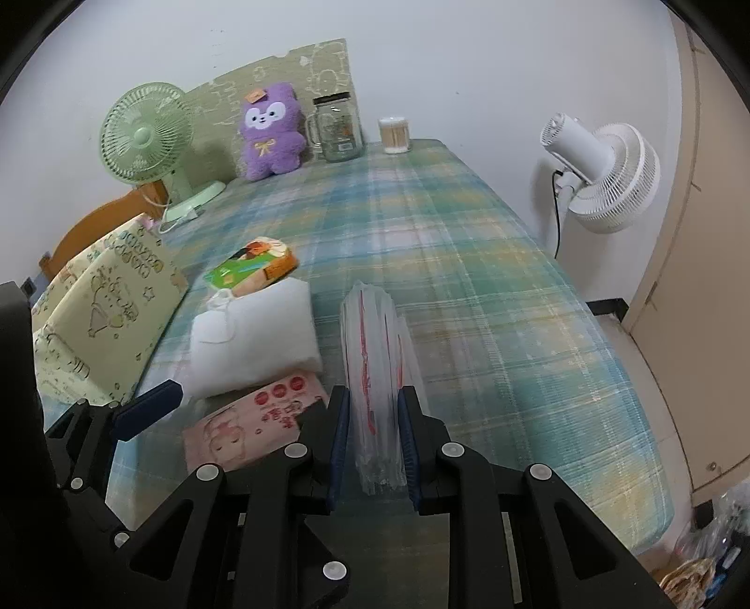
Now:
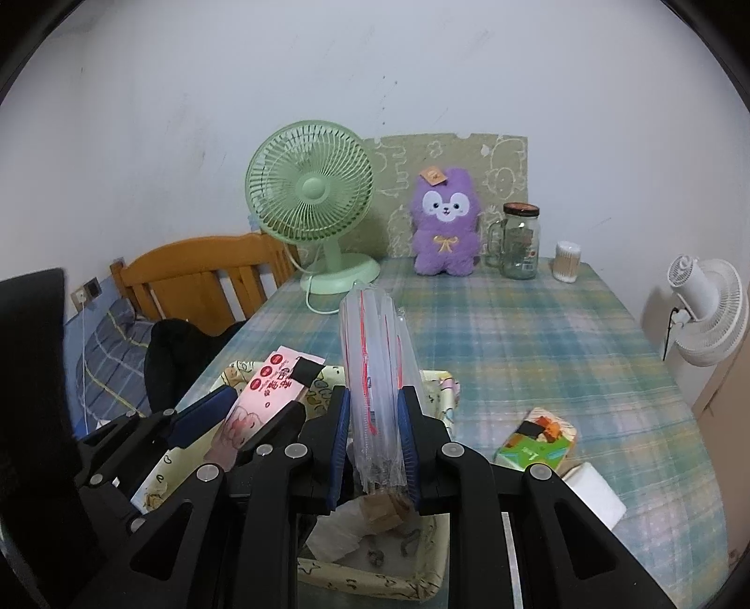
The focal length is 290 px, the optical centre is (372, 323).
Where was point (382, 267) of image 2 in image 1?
[227, 185]
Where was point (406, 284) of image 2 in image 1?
[235, 191]
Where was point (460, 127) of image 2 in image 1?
[278, 48]
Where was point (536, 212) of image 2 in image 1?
[343, 95]
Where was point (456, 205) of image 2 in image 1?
[272, 113]
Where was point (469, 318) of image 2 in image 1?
[268, 198]
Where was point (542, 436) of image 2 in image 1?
[243, 256]
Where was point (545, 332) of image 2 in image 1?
[334, 190]
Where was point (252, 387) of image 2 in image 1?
moved
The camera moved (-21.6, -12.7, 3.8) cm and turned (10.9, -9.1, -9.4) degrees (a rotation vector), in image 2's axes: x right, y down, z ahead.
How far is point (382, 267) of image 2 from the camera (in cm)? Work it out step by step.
In image 1: (227, 185)
Lens distortion: too large to triangulate
Depth ~ 61.9 cm
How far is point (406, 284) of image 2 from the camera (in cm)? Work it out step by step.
In image 1: (235, 191)
Lens distortion: too large to triangulate
Depth ~ 53.9 cm
